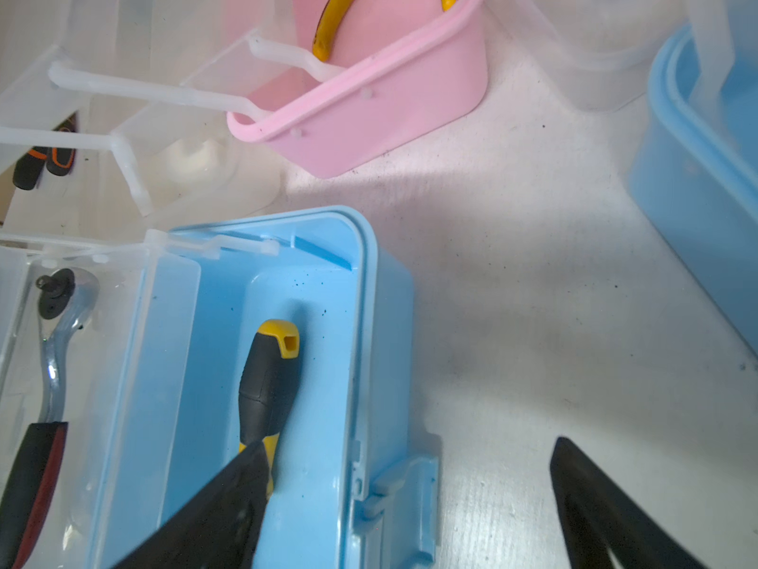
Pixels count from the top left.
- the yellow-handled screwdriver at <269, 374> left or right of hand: Left
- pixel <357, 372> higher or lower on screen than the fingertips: Higher
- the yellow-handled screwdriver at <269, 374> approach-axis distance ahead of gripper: 8.5 centimetres
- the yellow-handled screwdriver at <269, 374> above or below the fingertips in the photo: Above
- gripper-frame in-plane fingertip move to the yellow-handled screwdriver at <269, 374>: Left 7.7 centimetres, down 4.5 centimetres
